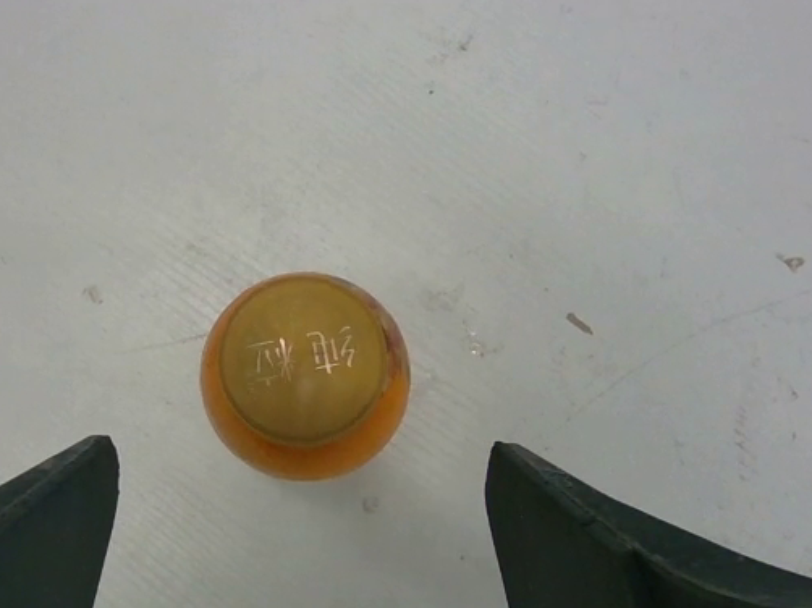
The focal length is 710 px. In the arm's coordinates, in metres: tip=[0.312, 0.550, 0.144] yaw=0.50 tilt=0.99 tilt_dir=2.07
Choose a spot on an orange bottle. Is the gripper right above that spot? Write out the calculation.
Orange bottle: at (306, 358)
Where the gripper would land: (299, 450)
Error right in the picture: about 0.002 m
Error up in the picture: about 0.021 m
Picture right, in the arm's axes = (cos(yaw), sin(yaw)) = (cos(0.50), sin(0.50)) = (0.878, 0.479)
Picture up, in the arm's axes = (-sin(yaw), cos(yaw)) = (-0.479, 0.878)
Move = error right * picture right + error up * picture up = 0.002 * (0.878, 0.479) + 0.021 * (-0.479, 0.878) = (-0.008, 0.019) m
Goal = tip + move = (0.312, 0.550) + (-0.008, 0.019) = (0.304, 0.569) m
Distance to move = sqrt((-0.008)^2 + 0.019^2) = 0.021 m
Lined up (within 0.02 m)? 0.021 >= 0.02, so no
